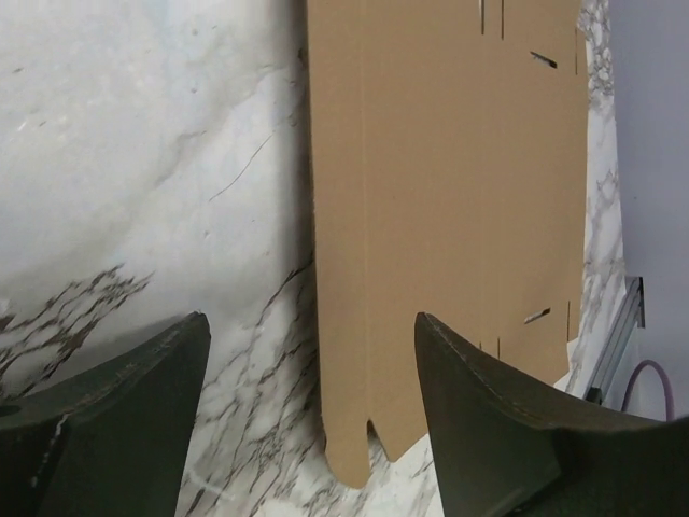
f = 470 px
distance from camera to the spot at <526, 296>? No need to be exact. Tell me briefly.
Estimated at 35 centimetres.

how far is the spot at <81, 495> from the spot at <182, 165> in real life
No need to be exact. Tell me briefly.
Looks like 10 centimetres.

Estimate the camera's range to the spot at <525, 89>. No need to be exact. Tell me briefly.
Around 33 centimetres.

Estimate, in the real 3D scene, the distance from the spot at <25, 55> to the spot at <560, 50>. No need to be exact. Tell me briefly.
The distance is about 38 centimetres.

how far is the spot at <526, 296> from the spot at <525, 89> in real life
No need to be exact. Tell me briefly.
Somewhere around 15 centimetres.

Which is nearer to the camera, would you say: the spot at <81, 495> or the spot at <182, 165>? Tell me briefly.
The spot at <81, 495> is in front.

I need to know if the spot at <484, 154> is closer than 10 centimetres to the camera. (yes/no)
no

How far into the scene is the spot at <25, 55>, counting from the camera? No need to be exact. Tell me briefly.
Roughly 11 centimetres.

